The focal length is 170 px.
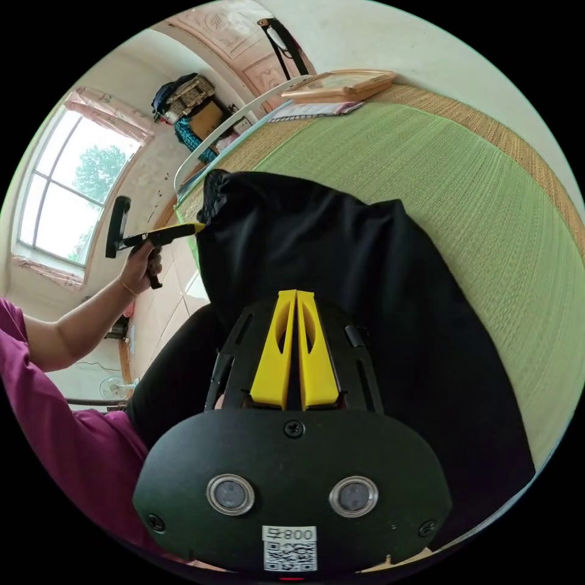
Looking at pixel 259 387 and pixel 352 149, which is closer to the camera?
pixel 259 387

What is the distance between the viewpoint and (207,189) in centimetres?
32.8

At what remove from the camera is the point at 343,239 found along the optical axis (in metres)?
0.248

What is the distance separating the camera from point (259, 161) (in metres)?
0.429

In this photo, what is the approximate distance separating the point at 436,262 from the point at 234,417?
271mm

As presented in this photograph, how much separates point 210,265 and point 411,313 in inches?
14.15

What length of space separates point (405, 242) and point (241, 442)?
255 mm

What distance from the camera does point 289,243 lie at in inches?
11.09

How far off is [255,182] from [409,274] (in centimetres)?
30.8

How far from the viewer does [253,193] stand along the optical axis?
29.2 cm

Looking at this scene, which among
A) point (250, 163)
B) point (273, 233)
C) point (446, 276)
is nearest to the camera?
point (446, 276)

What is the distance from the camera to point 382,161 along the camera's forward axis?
262 mm

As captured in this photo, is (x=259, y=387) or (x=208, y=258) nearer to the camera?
(x=259, y=387)

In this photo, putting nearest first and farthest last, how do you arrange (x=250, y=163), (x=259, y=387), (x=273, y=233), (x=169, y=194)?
(x=259, y=387) → (x=273, y=233) → (x=250, y=163) → (x=169, y=194)

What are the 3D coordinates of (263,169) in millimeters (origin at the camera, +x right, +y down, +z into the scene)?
(-90, -364, 404)

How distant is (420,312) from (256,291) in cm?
25.7

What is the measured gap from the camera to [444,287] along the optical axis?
0.183 m

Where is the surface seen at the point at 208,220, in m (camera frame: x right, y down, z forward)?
(-0.200, -0.178, 0.343)

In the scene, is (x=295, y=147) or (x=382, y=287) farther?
(x=295, y=147)

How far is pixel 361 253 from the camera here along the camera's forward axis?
0.230 metres

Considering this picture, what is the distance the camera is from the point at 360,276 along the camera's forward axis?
0.230m

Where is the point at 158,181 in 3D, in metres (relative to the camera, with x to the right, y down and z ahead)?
(-2.017, -1.729, 1.694)

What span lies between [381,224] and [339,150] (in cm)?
27.0
